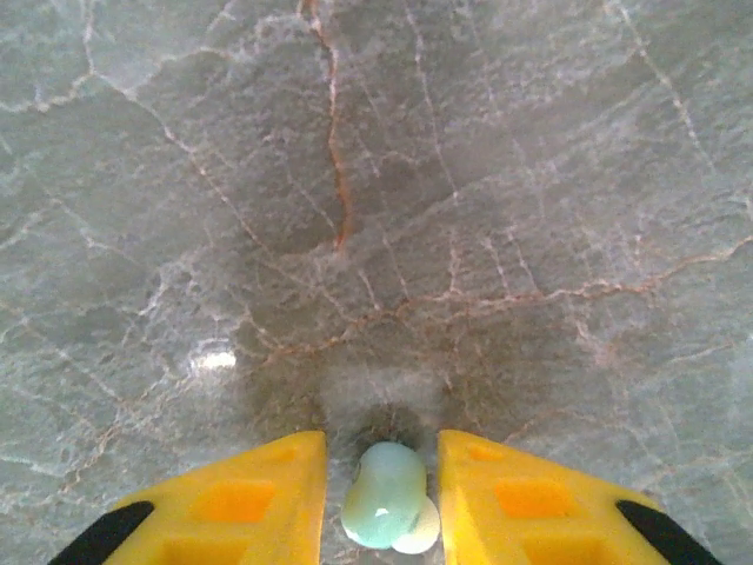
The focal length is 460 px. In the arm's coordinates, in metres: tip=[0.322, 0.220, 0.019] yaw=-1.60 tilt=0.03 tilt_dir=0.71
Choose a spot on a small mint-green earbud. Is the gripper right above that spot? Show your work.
Small mint-green earbud: at (386, 496)
Going straight down, the gripper lands at: (383, 451)
Offset right in the picture ≈ 0.001 m
Offset up in the picture ≈ -0.002 m
Picture right, in the arm's axes = (cos(yaw), sin(yaw)) = (cos(-1.60), sin(-1.60)) = (-0.029, -1.000)
Picture up, in the arm's axes = (-sin(yaw), cos(yaw)) = (1.000, -0.029)
Move = offset right * picture right + offset up * picture up = 0.001 * (-0.029, -1.000) + (-0.002) * (1.000, -0.029) = (-0.002, -0.001) m
Target = tip + move = (0.322, 0.220) + (-0.002, -0.001) = (0.320, 0.219) m
Distance to move = sqrt((-0.002)^2 + (-0.001)^2) = 0.002 m
Lined up (within 0.02 m)? 0.002 < 0.02, so yes
